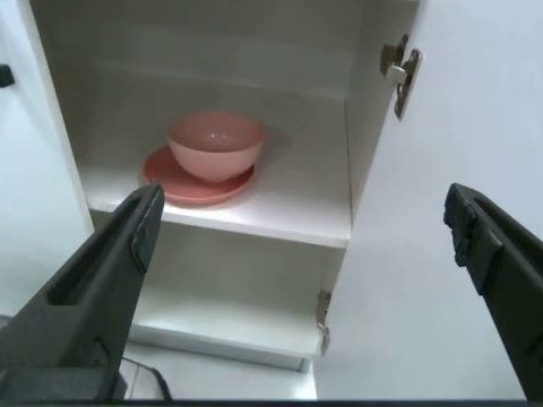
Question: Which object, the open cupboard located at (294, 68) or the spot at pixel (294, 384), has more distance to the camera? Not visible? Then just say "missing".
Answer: Probably the open cupboard located at (294, 68).

